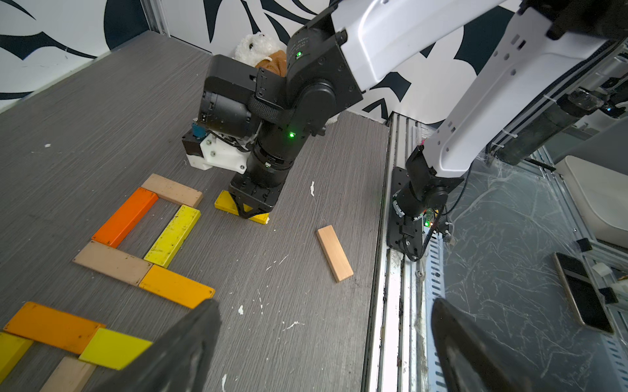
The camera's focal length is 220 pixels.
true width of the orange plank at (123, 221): 35 millimetres
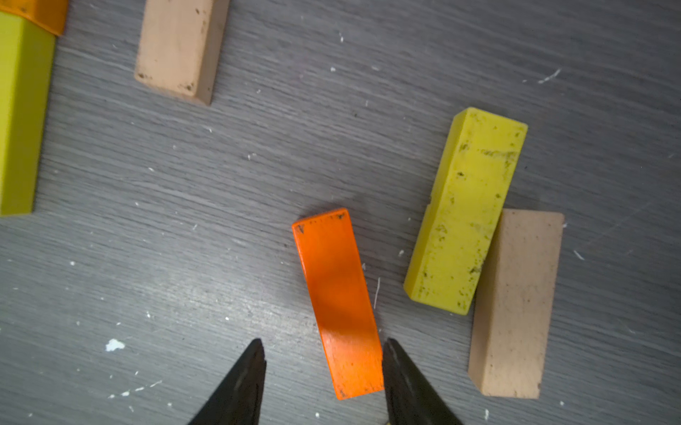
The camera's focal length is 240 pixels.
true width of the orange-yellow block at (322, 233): 28 millimetres
